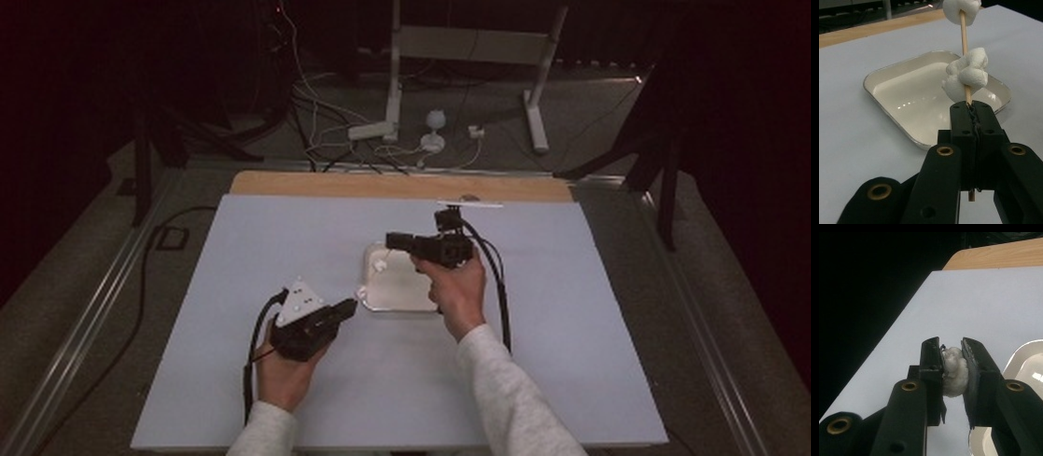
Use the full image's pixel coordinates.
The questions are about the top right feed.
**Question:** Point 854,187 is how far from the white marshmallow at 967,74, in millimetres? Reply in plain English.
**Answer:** That's roughly 141 mm.

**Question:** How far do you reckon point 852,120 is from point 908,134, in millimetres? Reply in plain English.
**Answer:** My estimate is 76 mm.

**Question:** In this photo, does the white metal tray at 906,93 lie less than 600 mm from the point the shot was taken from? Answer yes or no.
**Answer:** Yes

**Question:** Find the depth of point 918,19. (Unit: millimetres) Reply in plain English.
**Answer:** 508 mm from the camera.

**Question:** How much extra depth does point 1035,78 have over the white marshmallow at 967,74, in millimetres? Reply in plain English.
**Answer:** That's about 194 mm.

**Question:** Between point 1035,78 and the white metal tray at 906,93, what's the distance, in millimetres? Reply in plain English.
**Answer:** 208 mm

